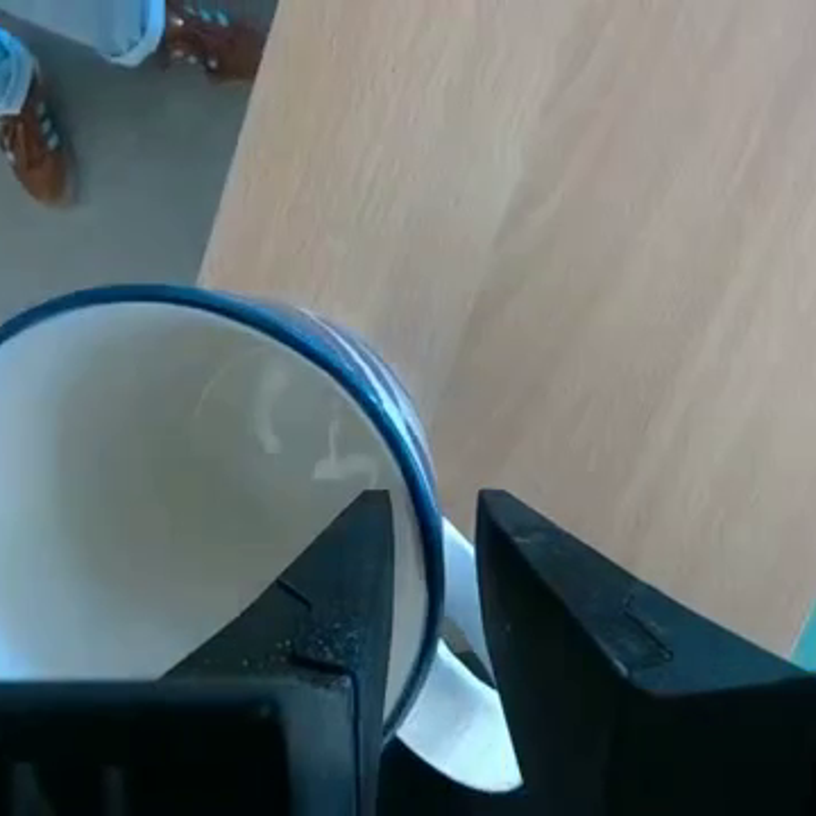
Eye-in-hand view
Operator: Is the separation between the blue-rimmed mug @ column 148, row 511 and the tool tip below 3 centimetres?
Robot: no
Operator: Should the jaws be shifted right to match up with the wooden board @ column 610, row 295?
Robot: yes
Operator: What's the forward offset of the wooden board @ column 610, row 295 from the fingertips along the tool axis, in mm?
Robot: Approx. 107 millimetres.
